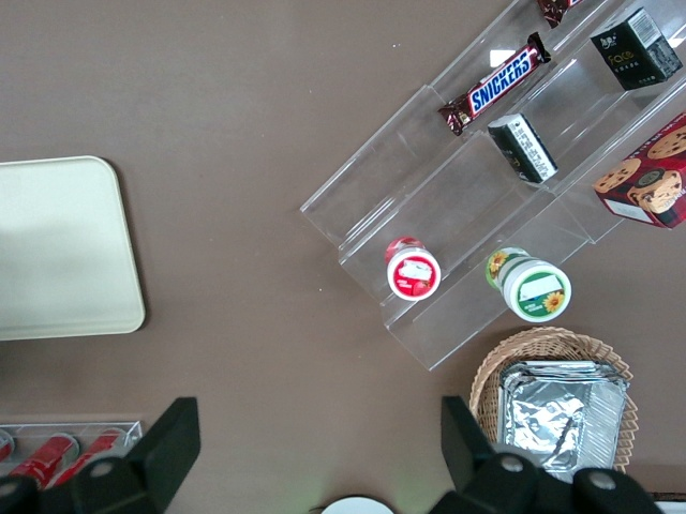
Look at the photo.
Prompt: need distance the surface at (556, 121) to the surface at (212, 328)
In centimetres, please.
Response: ~55.7 centimetres

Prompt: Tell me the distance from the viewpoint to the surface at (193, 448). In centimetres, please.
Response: 13.7 centimetres or so.

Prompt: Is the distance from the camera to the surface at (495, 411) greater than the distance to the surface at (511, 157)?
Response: yes

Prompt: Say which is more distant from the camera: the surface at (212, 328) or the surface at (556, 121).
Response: The surface at (212, 328), I'd say.

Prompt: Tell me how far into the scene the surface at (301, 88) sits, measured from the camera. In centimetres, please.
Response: About 55.3 centimetres from the camera.

